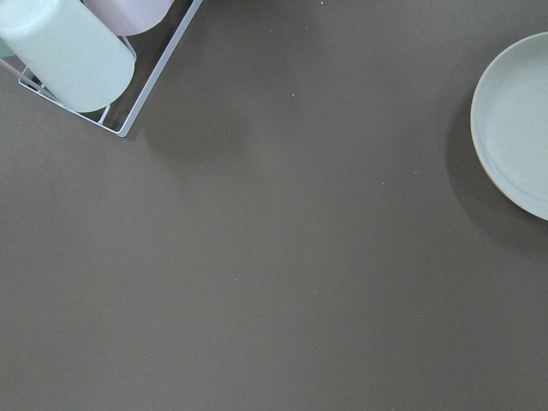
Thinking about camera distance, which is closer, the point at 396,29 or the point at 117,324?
the point at 117,324

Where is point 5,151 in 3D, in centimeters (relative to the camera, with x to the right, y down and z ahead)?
(-29.5, -6.1, 43.6)

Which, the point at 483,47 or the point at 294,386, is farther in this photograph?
the point at 483,47

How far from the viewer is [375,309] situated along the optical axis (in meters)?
0.399

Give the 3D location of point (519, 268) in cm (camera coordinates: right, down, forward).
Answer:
(24.6, 6.1, 39.8)

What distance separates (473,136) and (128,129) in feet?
1.171

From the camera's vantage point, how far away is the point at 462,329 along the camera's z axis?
0.393 metres

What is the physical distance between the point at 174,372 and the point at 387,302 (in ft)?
0.737

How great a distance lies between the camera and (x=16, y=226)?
42.4cm

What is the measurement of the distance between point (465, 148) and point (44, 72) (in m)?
0.397

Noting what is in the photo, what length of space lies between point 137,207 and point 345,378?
27.4 centimetres

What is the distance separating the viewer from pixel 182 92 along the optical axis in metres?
0.436

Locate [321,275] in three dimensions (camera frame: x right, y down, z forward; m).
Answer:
(0.048, 0.069, 0.405)

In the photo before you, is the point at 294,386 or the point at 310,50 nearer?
the point at 294,386

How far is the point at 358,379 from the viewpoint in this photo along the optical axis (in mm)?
391

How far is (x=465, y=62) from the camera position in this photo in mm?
428

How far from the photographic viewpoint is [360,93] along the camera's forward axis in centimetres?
42.8

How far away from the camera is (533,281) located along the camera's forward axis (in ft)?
1.299

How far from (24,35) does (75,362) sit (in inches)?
12.07

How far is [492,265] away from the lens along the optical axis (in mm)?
400

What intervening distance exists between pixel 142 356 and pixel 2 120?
0.302 metres
